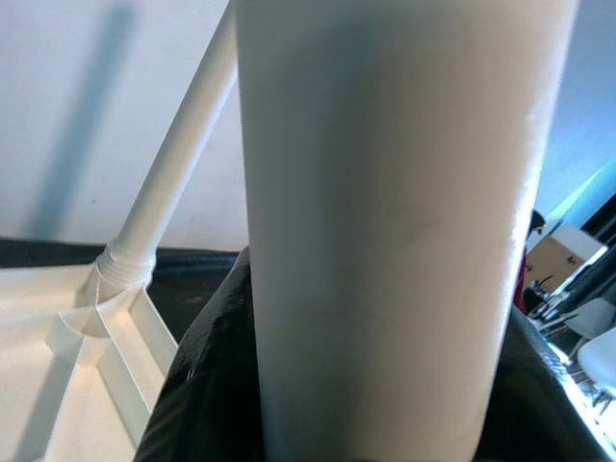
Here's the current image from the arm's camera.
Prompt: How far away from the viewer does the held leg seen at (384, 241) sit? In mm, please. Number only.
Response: 55

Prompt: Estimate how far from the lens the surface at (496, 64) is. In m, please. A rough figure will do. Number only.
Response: 0.05

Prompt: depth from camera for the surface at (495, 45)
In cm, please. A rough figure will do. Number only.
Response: 5

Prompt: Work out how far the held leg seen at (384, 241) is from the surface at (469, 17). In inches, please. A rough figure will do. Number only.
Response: 1

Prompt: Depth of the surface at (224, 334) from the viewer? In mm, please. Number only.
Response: 63

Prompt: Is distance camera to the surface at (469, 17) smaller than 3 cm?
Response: No

